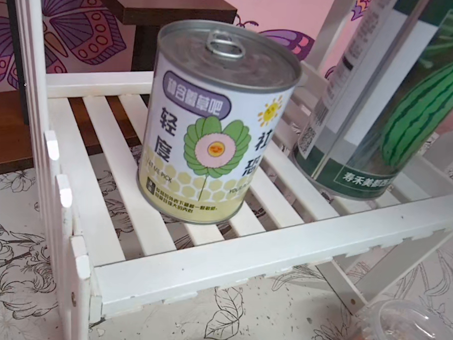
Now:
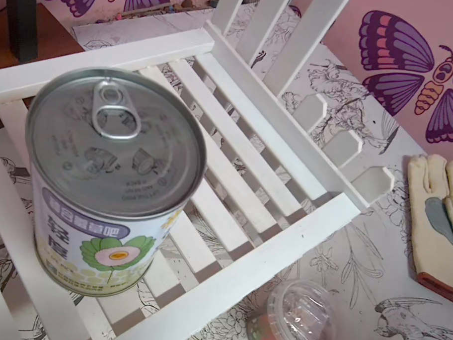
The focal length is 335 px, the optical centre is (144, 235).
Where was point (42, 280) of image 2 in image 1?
[141, 204]
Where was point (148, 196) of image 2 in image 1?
[250, 81]
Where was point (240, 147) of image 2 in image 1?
hidden
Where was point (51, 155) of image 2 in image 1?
[175, 54]
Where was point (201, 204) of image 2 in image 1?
[291, 181]
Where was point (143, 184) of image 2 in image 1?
[246, 76]
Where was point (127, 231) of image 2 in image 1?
[229, 107]
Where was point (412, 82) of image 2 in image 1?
out of view
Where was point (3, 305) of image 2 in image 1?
[106, 211]
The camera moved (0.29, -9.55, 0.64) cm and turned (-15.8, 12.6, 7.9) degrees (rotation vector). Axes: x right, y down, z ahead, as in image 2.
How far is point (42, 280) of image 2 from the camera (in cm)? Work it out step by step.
Match in image 1: (141, 204)
Lens distortion: small
With the camera's turn undone = (141, 204) rotated by (15.8, -12.6, -7.9) degrees = (51, 110)
Shift in y = 110 − 280 = -170 px
Pixels from centre = 110 − 235 = -125 px
Depth = (focal length × move down − pixels from centre × move ahead) / shift = (335 × (-9.55) − (-125) × 0.64) / (-170) = (-3199.25 − (-80)) / (-170) = -3119.25 / (-170) = 18.3 cm
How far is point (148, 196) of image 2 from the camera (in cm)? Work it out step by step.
Match in image 1: (250, 81)
Lens distortion: small, but non-square pixels can throw off triangulation
Depth ≈ 12.8 cm
